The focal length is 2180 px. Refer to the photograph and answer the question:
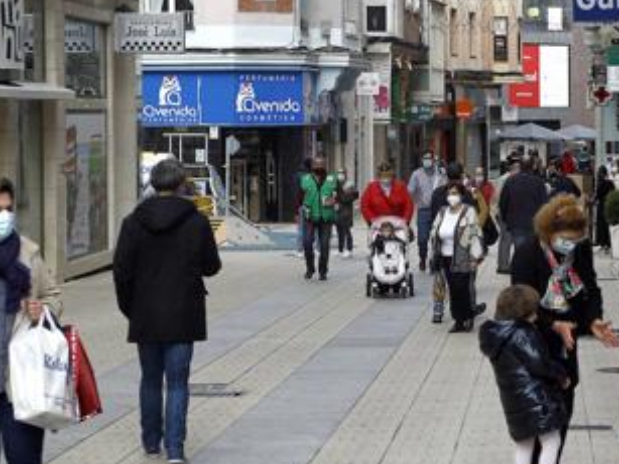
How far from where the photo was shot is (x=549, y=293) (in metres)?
11.8

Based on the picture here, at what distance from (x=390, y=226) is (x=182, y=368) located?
14.6 metres

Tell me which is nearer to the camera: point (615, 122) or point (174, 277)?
point (174, 277)

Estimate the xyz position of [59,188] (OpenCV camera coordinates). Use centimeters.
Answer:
(-345, -60, 3035)

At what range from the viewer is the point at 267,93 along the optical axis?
5220 cm

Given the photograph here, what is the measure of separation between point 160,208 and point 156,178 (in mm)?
223

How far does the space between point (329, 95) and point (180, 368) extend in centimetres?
4360

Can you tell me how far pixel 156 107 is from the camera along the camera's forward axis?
171 ft

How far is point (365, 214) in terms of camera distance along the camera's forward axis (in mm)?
27004

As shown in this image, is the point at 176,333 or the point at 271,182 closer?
the point at 176,333

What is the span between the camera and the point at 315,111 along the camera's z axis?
2111 inches

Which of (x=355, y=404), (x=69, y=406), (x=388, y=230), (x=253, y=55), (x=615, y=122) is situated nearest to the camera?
(x=69, y=406)

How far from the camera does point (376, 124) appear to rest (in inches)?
2582

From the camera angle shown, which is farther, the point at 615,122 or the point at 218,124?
the point at 615,122

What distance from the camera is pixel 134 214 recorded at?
41.4ft

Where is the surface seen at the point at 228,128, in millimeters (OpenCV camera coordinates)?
(-1947, -2511, 52889)

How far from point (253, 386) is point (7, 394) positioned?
7.49 metres

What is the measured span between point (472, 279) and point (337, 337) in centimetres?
174

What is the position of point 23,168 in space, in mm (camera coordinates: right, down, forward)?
(-3777, -841, 29068)

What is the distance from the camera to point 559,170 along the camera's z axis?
39.2 m

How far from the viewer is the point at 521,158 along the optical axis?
30.6 m

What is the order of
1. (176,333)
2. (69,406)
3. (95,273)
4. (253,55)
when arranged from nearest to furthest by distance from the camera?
(69,406) < (176,333) < (95,273) < (253,55)

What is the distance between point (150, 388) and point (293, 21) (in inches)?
1587
